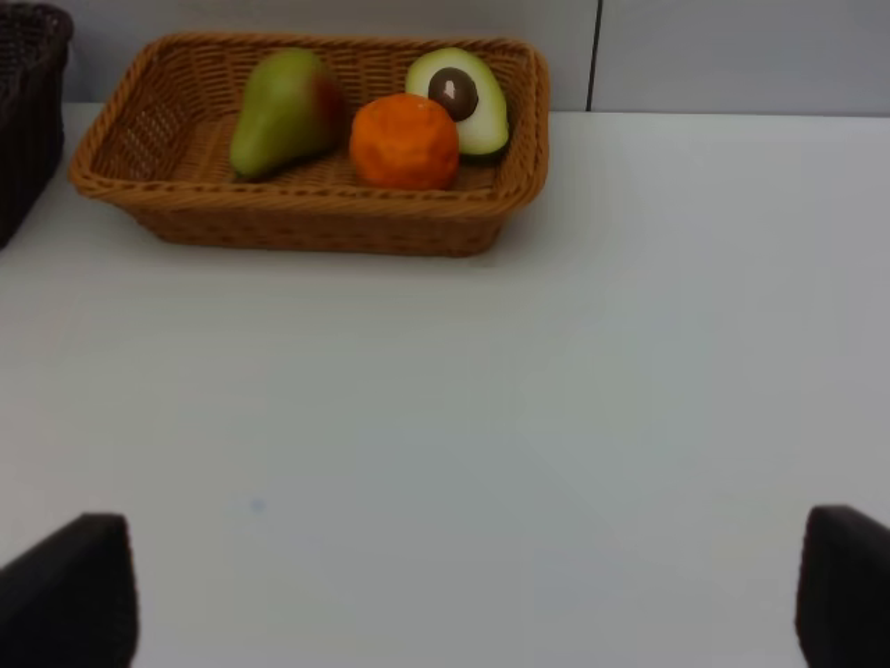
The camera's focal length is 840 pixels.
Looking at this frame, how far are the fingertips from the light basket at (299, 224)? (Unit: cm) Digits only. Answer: 43.7
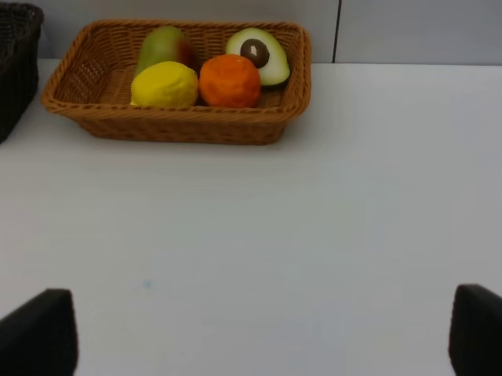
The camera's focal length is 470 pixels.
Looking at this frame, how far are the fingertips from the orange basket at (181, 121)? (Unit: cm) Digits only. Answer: 40.5
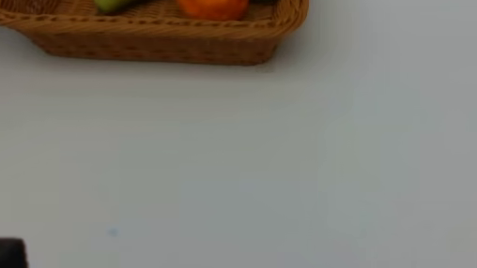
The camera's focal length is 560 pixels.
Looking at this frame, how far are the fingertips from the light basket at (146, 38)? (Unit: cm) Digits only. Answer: 42.5
